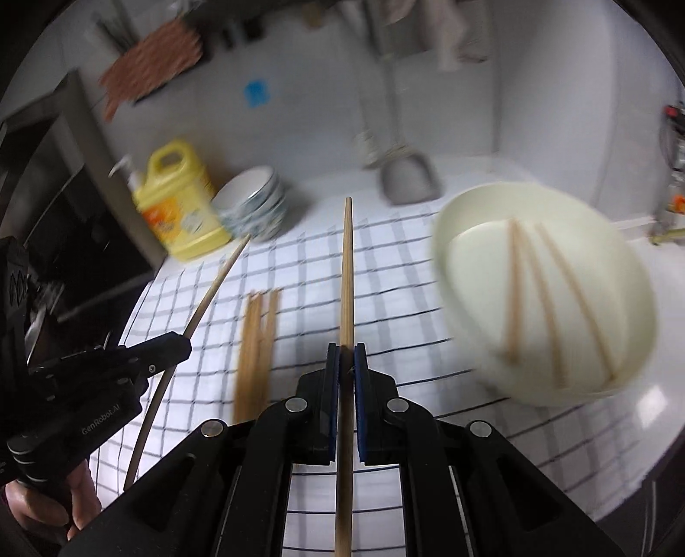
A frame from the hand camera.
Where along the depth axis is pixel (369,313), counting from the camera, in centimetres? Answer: 30.0 centimetres
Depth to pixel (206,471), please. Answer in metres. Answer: 0.047 metres
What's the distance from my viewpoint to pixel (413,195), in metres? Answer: 0.412 metres
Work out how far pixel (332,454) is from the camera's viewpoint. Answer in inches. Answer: 2.6 inches
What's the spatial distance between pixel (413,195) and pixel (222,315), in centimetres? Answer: 34.7 centimetres
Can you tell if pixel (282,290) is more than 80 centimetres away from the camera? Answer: No
